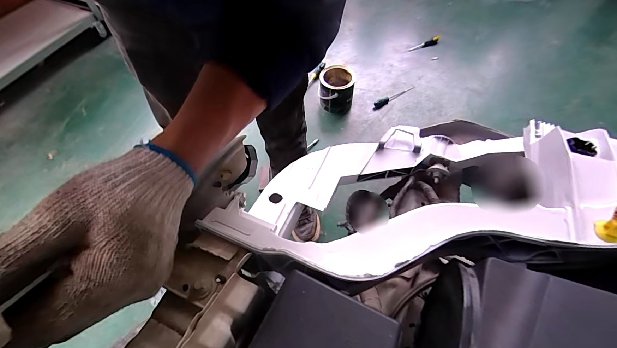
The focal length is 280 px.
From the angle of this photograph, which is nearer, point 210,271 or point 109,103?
point 210,271

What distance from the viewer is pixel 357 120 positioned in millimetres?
1305

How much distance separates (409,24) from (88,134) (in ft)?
5.946

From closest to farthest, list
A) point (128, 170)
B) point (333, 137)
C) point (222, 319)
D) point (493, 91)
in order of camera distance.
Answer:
point (128, 170) → point (222, 319) → point (333, 137) → point (493, 91)

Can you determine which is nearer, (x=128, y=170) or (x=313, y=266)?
(x=128, y=170)

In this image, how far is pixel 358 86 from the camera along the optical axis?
1.406m

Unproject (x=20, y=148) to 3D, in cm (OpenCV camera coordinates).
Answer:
(-130.8, -11.6, 127.0)

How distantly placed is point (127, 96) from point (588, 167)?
173.5 cm

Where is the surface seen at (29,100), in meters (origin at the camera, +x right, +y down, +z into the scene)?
(-1.423, -0.374, 1.430)

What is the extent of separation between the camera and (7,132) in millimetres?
1314

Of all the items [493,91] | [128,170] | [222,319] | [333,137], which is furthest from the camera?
[493,91]

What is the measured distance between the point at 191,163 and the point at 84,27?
1.964 metres

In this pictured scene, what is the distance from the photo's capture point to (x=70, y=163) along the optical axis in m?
1.263

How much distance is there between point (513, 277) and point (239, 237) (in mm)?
235

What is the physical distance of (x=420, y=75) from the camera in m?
1.420

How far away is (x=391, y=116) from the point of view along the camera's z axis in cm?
131.9

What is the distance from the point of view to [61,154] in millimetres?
1267

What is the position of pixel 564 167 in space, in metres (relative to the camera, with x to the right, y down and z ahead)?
(0.273, -0.007, 0.298)

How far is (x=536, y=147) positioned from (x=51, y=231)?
48.7cm

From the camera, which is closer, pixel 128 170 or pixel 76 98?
pixel 128 170

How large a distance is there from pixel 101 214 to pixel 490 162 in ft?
1.695

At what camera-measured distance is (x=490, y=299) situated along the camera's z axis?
8.27 inches

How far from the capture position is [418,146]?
0.487 metres
